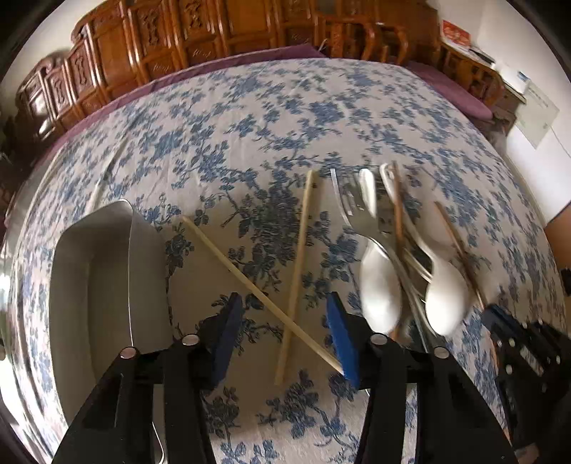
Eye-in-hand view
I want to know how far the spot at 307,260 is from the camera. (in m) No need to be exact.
0.18 m

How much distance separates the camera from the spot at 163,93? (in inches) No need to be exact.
14 in

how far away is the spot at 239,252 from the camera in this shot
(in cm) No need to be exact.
18 cm

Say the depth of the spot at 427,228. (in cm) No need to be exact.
18 cm

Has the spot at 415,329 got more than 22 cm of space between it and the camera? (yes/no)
no

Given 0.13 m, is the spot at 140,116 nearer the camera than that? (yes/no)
no

